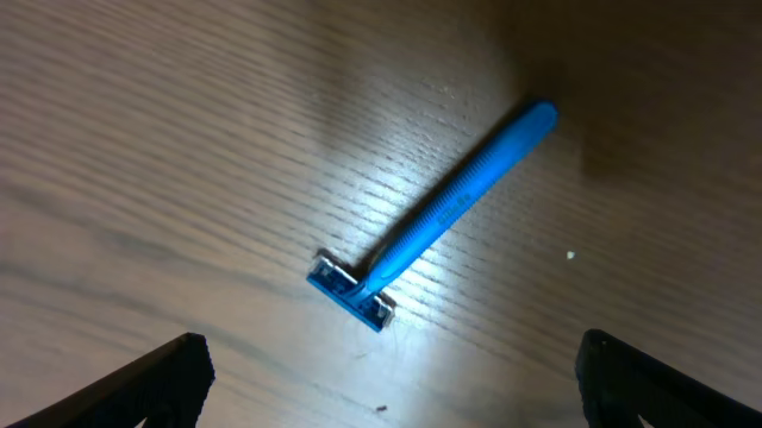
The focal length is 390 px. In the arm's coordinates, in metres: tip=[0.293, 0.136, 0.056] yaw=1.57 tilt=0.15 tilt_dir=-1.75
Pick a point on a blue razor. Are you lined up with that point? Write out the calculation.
Blue razor: pixel (358, 295)
Where the gripper would land: (404, 239)
Gap right in the picture ~ -0.018 m
Gap up in the picture ~ -0.025 m
Picture right, in the arm's axes = (cos(yaw), sin(yaw)) = (cos(1.57), sin(1.57)) = (0.001, 1.000)
Picture up, in the arm's axes = (-sin(yaw), cos(yaw)) = (-1.000, 0.001)
Move = gap right * picture right + gap up * picture up = -0.018 * (0.001, 1.000) + (-0.025) * (-1.000, 0.001) = (0.025, -0.018) m
Target = tip + move = (0.293, 0.136) + (0.025, -0.018) = (0.318, 0.118) m
Distance to move = sqrt(0.025**2 + (-0.018)**2) = 0.031 m
Lined up (within 0.02 m)? 0.031 >= 0.02, so no
